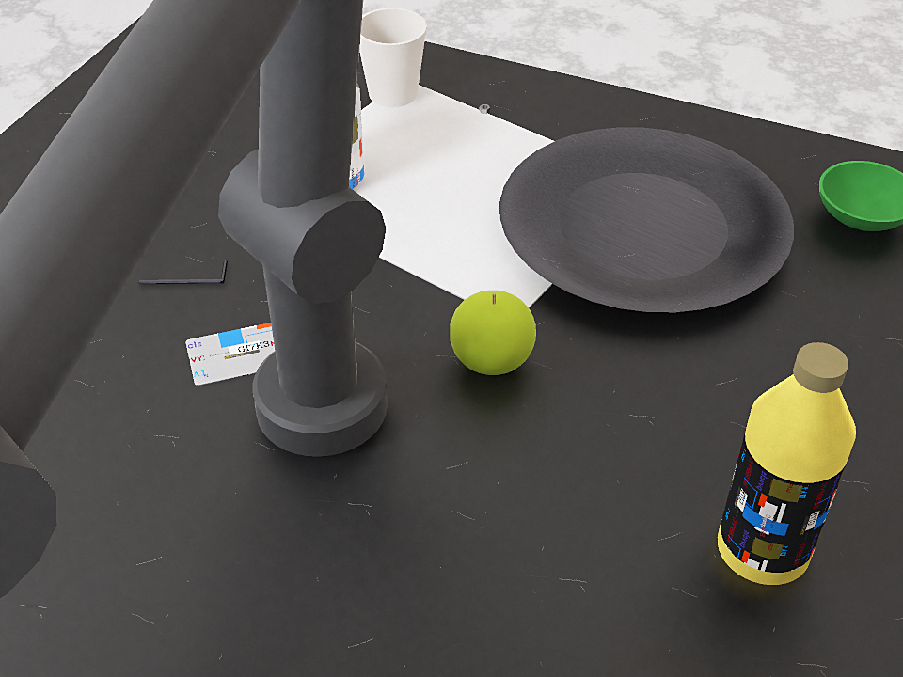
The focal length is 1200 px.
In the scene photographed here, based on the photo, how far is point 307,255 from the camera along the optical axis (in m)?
0.772

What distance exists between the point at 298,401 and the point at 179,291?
0.209 metres

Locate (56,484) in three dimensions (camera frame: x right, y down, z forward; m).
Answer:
(-0.294, 0.109, 0.896)

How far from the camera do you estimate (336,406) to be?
90.5 centimetres

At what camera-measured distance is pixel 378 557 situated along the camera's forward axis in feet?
2.792

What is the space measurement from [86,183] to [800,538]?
20.57 inches

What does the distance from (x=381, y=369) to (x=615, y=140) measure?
0.392m

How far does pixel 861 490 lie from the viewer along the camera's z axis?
89.4 cm

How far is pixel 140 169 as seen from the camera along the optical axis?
523 mm

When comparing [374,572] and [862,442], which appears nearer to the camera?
[374,572]

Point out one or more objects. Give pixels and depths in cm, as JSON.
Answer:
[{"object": "card", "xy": [229, 354], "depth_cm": 99.2}, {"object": "hex key", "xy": [189, 280], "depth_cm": 105.2}]

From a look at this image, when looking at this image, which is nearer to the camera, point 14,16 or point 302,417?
point 302,417

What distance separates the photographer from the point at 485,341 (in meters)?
0.933

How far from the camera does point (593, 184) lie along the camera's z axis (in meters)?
1.146

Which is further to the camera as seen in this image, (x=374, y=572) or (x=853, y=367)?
(x=853, y=367)

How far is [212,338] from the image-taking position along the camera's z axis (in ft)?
3.298

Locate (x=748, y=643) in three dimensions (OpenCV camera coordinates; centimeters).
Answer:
(19.8, 20.4, 80.3)

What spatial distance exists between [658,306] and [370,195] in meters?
0.304
